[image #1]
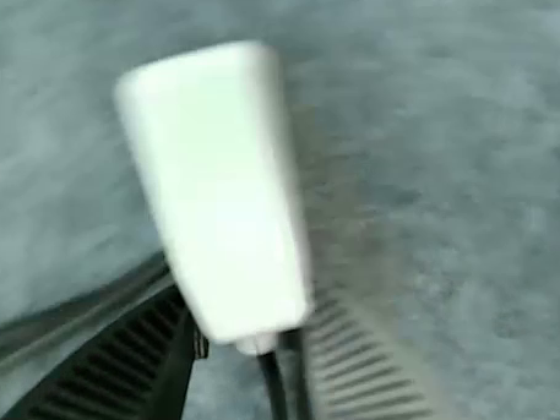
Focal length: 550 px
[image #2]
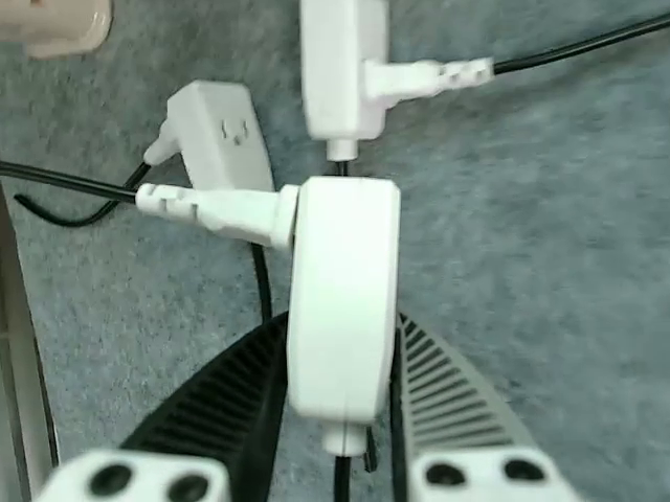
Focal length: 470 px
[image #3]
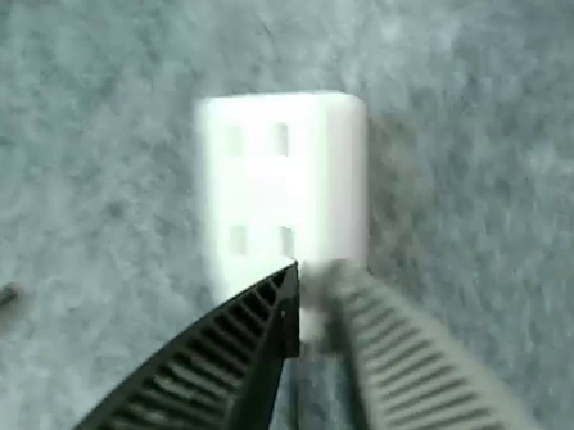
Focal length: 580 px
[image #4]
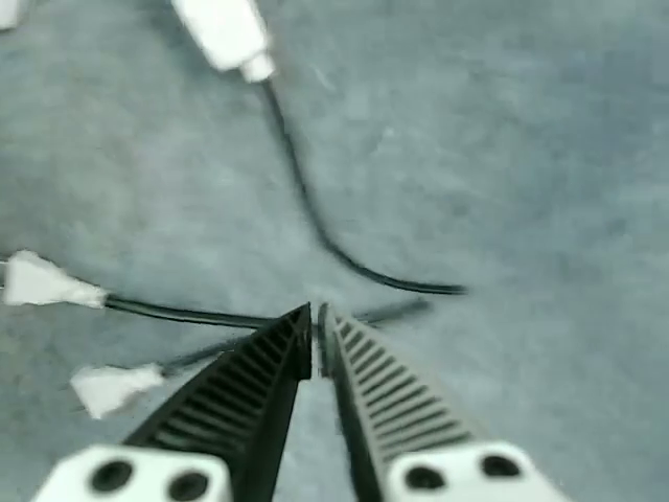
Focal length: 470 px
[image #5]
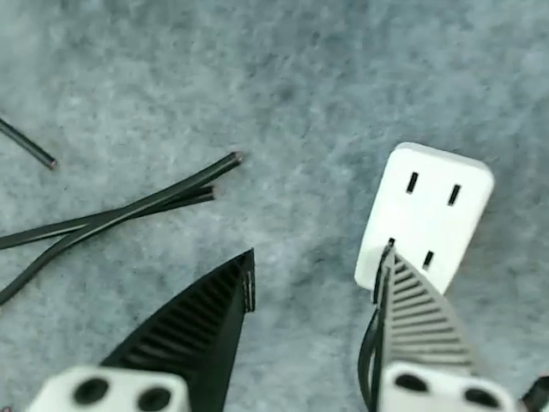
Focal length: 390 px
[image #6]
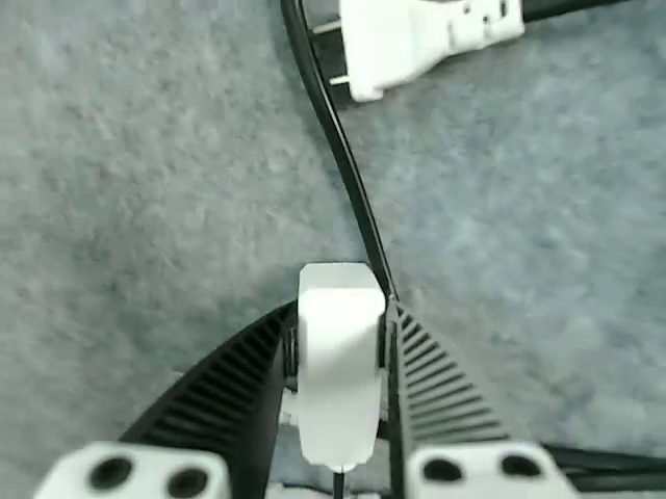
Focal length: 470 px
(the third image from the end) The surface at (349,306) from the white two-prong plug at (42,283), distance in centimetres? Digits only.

14.2

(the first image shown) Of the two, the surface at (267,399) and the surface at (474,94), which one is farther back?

surface at (267,399)

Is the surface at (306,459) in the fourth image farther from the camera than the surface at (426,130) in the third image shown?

Yes.

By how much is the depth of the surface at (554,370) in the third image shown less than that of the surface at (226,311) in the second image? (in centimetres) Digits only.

9.2

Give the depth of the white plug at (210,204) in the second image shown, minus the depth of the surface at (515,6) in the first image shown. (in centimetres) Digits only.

2.6

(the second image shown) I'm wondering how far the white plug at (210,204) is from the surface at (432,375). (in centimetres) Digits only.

7.1

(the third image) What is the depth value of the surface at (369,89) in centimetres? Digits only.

13.0

